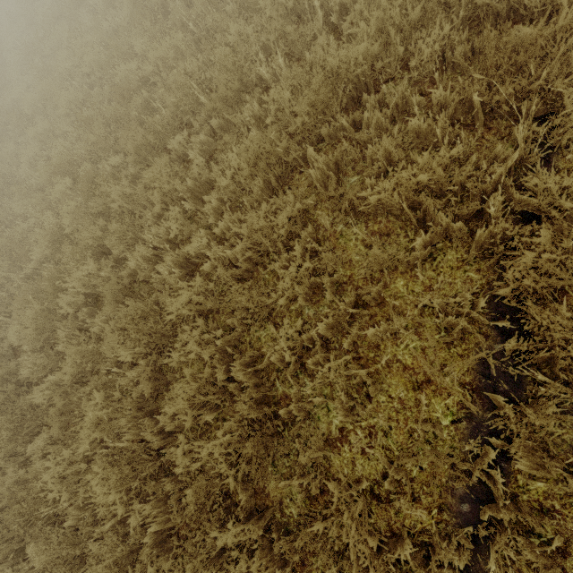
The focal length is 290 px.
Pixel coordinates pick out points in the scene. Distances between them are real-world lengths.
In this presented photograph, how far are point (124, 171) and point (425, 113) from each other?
15.6 ft

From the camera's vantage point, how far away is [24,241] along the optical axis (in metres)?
6.00

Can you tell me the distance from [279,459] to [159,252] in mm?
3190

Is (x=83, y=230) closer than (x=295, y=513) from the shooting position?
No

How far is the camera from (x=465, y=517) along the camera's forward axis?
7.09 ft

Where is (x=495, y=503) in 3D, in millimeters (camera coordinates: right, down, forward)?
(1536, 1596, 2105)

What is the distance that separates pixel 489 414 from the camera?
2066 millimetres

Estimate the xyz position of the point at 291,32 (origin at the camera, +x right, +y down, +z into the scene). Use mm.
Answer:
(67, -3464, 3910)

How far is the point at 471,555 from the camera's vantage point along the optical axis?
6.68 ft

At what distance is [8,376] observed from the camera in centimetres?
500

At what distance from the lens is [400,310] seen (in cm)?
274

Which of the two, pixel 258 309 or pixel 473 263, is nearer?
pixel 473 263

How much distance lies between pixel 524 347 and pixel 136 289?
15.9ft

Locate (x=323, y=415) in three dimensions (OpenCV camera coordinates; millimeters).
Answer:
(363, 1265, 2801)

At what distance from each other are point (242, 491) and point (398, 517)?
1.41 m

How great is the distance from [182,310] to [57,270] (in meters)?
3.30

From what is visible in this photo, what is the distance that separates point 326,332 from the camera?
2.79 meters

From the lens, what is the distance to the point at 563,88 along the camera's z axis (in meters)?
2.38

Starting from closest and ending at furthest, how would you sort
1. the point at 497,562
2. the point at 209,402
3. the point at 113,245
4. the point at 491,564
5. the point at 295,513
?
the point at 491,564 → the point at 497,562 → the point at 295,513 → the point at 209,402 → the point at 113,245

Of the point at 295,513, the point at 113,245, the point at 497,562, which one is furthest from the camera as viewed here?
the point at 113,245

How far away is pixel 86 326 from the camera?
4.77 m

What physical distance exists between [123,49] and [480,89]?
7272 mm

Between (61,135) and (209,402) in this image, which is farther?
(61,135)
